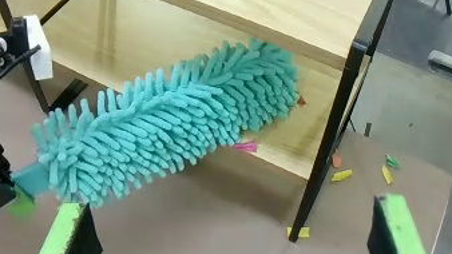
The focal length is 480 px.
| the teal fluffy duster real width | 9.7 centimeters. |
| depth at the teal fluffy duster | 45.1 centimeters. |
| est. length of the teal fluffy duster | 27.5 centimeters. |
